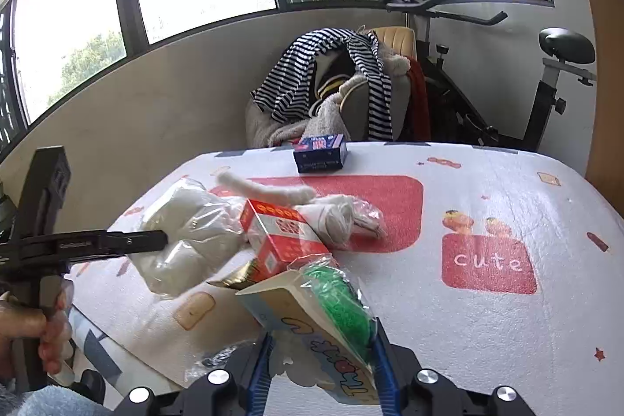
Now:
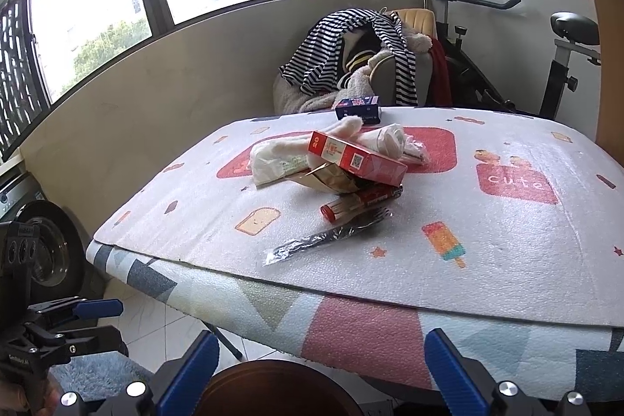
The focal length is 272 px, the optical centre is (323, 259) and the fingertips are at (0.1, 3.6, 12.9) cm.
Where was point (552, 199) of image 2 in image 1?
[530, 285]
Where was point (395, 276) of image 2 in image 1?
[319, 409]
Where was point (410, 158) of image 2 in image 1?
[363, 231]
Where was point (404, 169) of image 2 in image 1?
[351, 252]
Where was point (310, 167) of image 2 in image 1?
[249, 242]
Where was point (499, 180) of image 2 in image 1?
[468, 261]
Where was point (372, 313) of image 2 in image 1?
out of view
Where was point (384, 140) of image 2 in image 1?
[325, 224]
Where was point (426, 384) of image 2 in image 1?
out of view
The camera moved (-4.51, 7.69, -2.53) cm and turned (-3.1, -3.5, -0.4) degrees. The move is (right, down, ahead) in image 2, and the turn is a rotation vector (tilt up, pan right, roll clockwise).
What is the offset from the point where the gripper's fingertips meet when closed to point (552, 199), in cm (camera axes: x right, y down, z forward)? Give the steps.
In image 1: (530, 285)
Lens distortion: too large to triangulate
Depth ≈ 20.1 cm
Right of the camera ≈ 23.8 cm
Down from the camera ≈ -6.3 cm
From the fingertips = (right, down, depth) − fingertips = (23.8, -6.3, 20.1) − (0.1, 3.6, 12.9) = (23.7, -9.9, 7.2) cm
Between the fingers? no
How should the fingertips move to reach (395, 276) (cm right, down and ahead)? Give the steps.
In image 1: (319, 409)
Lens distortion: too large to triangulate
Depth ≈ 18.6 cm
Right of the camera ≈ 5.1 cm
Down from the camera ≈ 1.2 cm
From the fingertips = (right, down, depth) − fingertips = (5.1, 1.2, 18.6) − (0.1, 3.6, 12.9) = (5.0, -2.4, 5.7) cm
Between the fingers? no
